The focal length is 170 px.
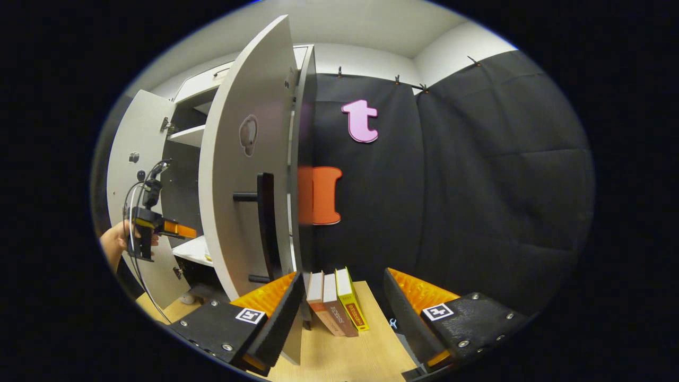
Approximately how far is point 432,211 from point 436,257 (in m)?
0.244

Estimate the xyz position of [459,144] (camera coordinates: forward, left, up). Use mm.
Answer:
(554, -499, 241)

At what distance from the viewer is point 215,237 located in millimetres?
95

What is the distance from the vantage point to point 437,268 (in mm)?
621

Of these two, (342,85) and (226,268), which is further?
(342,85)

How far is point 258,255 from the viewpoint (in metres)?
0.166

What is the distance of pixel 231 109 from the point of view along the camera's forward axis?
0.326ft

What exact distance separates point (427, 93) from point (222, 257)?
105.3 centimetres

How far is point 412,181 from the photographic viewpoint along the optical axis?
0.708 meters

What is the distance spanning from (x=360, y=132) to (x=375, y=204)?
0.358 m

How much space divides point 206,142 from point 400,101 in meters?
0.895

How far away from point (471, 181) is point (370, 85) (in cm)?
69.8

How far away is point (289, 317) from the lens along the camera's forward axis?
86 mm

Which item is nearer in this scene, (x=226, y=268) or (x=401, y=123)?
(x=226, y=268)

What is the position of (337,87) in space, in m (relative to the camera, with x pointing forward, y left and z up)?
(0.670, 0.018, 0.597)

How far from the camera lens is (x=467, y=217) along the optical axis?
0.527 m

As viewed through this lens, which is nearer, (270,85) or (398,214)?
(270,85)

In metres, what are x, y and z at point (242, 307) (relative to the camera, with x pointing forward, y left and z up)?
(0.068, 0.060, -0.078)

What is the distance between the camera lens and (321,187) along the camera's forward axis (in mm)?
654

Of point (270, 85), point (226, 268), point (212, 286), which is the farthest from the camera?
point (212, 286)

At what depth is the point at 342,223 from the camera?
27.06 inches

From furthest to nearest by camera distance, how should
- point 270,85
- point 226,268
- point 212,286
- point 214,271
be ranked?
point 214,271 → point 212,286 → point 270,85 → point 226,268

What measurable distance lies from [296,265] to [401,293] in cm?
29.2
